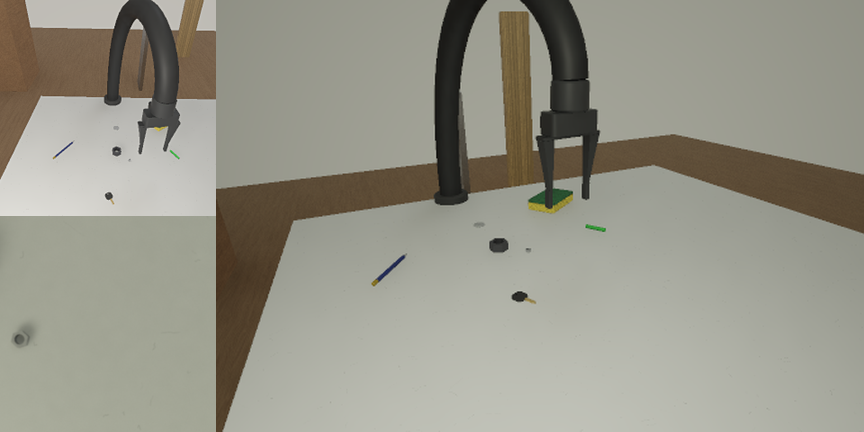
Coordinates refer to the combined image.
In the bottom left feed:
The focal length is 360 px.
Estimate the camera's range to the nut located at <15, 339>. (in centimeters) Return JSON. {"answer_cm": 22.6}
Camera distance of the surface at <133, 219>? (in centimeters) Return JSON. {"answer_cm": 23.0}
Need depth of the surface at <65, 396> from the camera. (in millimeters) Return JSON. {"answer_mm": 226}
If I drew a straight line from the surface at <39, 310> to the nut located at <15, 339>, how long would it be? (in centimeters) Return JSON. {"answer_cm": 2.4}
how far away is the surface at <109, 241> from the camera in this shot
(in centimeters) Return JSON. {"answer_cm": 23.0}
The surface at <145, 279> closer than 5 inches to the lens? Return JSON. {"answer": false}
